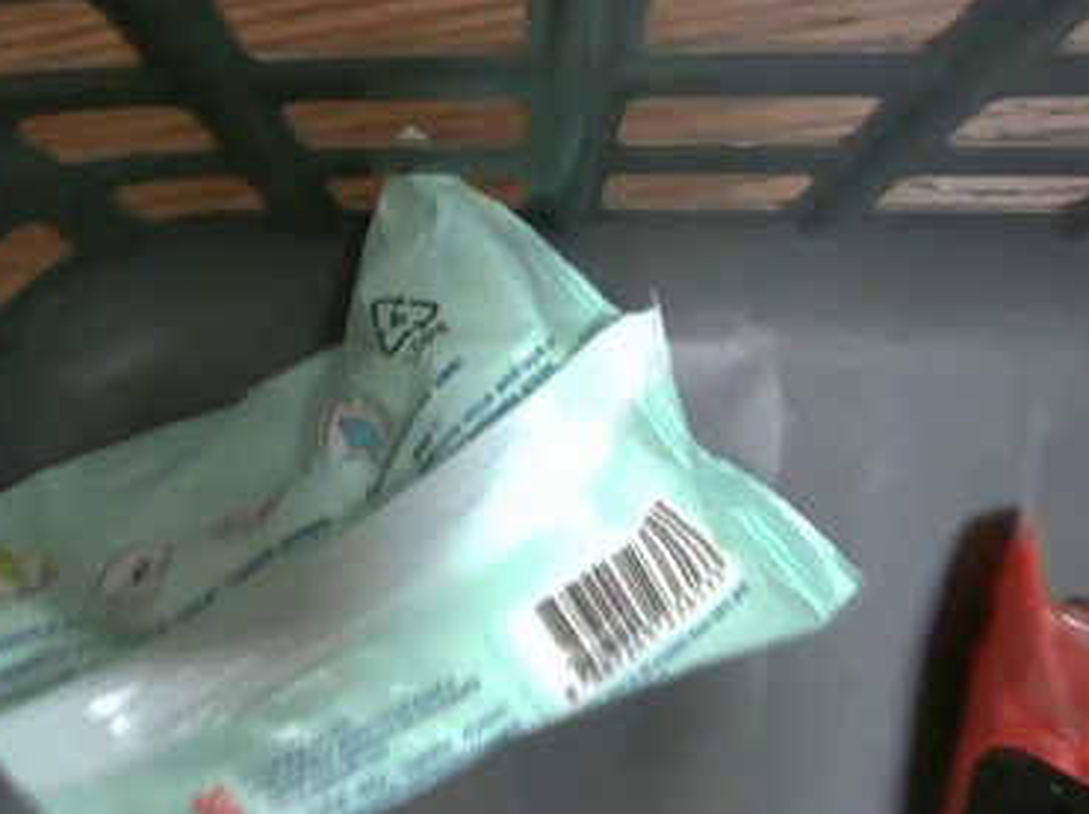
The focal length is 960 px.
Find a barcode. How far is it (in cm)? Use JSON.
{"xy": [635, 594], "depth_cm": 11.8}
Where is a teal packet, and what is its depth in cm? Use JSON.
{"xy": [1, 588], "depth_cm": 12.8}
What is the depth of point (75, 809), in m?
0.122
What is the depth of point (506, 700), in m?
0.118
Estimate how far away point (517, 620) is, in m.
0.116
